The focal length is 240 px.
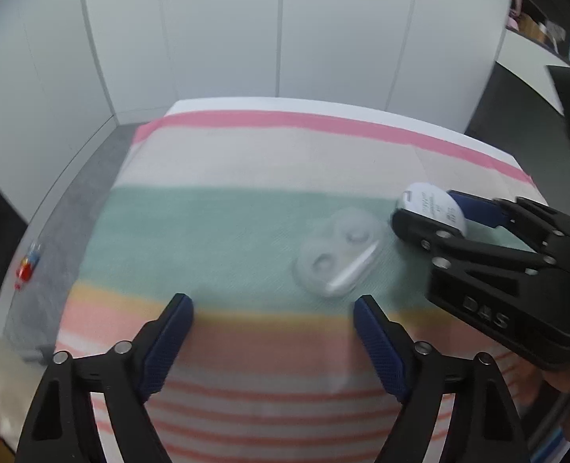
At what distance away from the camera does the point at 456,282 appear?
0.075 meters

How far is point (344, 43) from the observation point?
674mm

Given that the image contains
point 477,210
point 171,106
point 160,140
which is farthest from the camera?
point 171,106

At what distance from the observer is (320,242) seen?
0.438ft

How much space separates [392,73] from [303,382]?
1.029m

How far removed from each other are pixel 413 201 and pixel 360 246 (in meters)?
0.053

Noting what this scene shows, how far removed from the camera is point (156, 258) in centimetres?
12.8

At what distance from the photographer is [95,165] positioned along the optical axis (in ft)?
2.731

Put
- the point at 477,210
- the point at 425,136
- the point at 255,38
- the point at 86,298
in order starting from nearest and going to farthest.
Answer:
the point at 86,298
the point at 477,210
the point at 425,136
the point at 255,38

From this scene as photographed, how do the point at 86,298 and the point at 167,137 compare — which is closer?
the point at 86,298

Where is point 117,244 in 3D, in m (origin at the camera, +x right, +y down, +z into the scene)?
(-0.108, 0.009, 0.130)

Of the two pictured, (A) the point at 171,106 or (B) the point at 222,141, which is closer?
(B) the point at 222,141

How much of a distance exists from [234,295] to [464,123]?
1.244m

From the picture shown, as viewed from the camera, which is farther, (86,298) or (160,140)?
(160,140)

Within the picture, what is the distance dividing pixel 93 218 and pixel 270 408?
2.989 ft

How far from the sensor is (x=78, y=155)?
785mm

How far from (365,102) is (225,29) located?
63.4 cm

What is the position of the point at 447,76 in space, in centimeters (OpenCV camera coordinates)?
(67.6, -62.9, 67.1)

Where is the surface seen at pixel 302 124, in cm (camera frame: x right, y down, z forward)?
(1.7, -10.2, 21.5)

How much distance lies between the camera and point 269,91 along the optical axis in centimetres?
88.9

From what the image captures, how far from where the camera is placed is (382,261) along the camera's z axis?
138 mm

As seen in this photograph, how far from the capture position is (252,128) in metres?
0.206

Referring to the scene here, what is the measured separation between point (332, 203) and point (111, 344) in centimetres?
16.1
